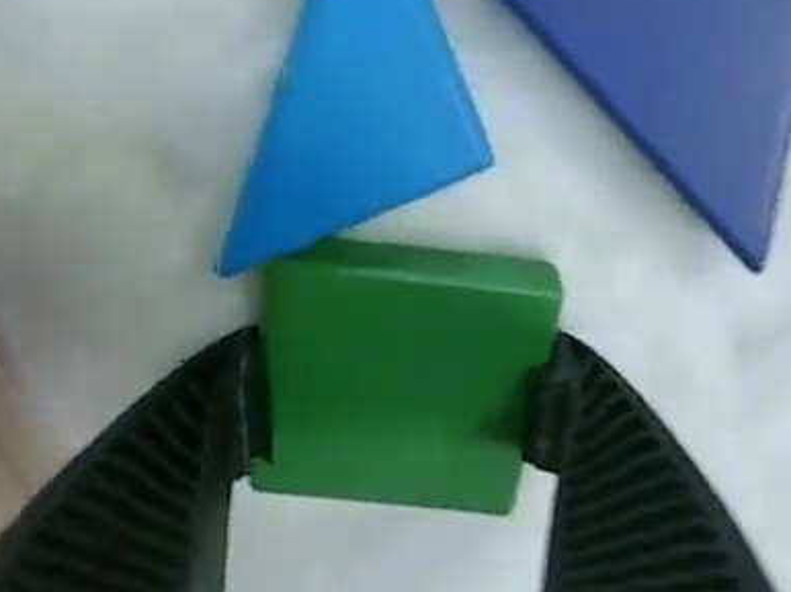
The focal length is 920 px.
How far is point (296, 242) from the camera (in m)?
0.101
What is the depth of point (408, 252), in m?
0.107
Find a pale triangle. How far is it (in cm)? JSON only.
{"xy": [361, 123], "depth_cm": 9.4}
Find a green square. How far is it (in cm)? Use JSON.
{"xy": [404, 359], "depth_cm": 11.0}
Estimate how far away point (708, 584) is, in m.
0.087
